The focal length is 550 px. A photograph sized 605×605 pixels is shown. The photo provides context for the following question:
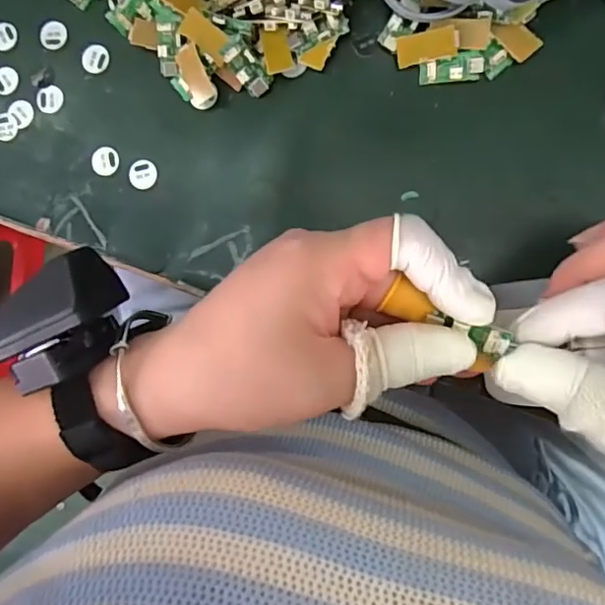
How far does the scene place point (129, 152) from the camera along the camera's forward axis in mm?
327

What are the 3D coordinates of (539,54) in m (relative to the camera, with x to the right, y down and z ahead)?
(0.125, -0.131, 0.294)

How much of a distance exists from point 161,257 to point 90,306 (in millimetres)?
111

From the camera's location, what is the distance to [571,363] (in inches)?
7.92

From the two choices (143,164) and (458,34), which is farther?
(143,164)

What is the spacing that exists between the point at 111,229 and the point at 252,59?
12.8cm

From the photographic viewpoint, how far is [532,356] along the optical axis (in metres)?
0.206

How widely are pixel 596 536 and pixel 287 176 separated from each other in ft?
1.181

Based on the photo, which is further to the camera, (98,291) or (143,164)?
(143,164)

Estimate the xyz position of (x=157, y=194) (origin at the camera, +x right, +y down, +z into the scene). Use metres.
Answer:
(-0.086, -0.064, 0.324)

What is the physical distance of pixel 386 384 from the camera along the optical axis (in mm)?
211

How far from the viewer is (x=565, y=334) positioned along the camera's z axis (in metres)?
0.203

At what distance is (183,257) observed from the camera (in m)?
0.320

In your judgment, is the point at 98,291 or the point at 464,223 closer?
the point at 98,291

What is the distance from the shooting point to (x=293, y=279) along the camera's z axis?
0.653ft

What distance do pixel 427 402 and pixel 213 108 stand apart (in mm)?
238

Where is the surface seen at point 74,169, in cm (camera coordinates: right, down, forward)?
(-13.9, -8.1, 33.0)

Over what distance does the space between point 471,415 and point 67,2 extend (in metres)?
0.376

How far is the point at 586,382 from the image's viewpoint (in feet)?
0.641

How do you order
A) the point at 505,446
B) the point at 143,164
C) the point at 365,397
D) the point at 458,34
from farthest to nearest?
the point at 505,446 → the point at 143,164 → the point at 458,34 → the point at 365,397

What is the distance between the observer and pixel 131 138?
328mm

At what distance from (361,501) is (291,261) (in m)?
0.095

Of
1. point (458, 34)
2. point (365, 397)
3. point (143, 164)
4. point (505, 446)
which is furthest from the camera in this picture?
point (505, 446)
